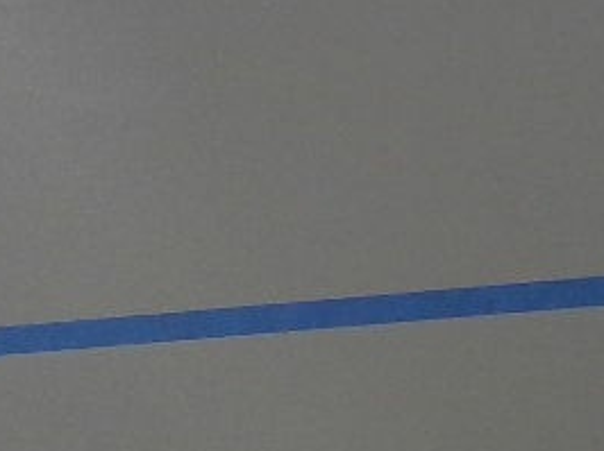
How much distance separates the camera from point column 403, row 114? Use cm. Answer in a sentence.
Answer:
Relative to the camera, point column 403, row 114 sits at a depth of 37.6 cm.
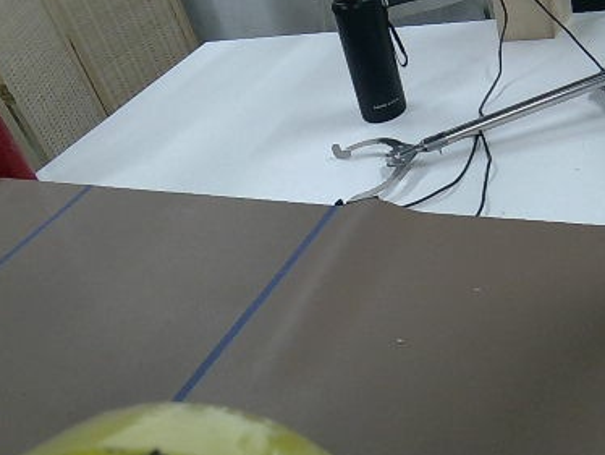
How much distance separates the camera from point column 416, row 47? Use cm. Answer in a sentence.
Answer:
Relative to the camera, point column 416, row 47 sits at a depth of 132.6 cm.
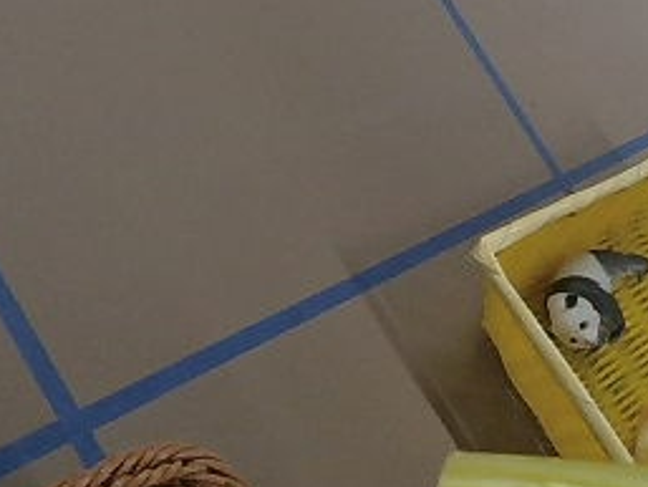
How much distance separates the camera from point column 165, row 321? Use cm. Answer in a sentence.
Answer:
Relative to the camera, point column 165, row 321 sits at a depth of 52.5 cm.
